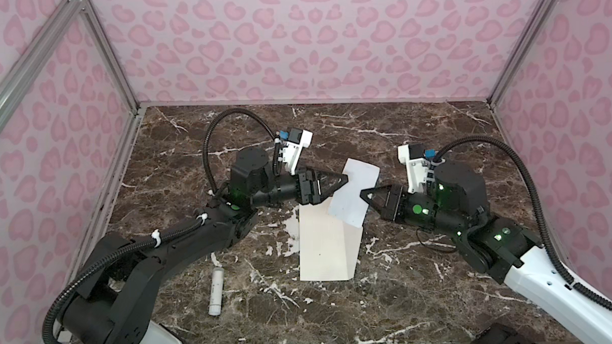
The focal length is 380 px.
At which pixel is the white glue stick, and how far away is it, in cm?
(218, 279), 85.6 cm
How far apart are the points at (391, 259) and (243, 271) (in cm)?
35.3
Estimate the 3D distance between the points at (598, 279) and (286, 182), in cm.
76.2
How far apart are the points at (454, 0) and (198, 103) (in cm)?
82.7
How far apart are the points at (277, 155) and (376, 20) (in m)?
0.555
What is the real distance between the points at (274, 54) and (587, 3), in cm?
78.8
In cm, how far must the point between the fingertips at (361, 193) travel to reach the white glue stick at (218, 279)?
38.9
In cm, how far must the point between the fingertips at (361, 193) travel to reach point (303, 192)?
11.8
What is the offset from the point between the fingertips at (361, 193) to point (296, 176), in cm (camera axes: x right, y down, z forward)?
-12.6, -3.6, -2.4
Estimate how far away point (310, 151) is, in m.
1.105
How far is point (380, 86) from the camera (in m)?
1.234
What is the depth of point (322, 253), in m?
0.904
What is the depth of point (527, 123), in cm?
112.3
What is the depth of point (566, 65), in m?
0.962
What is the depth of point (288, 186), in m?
0.716
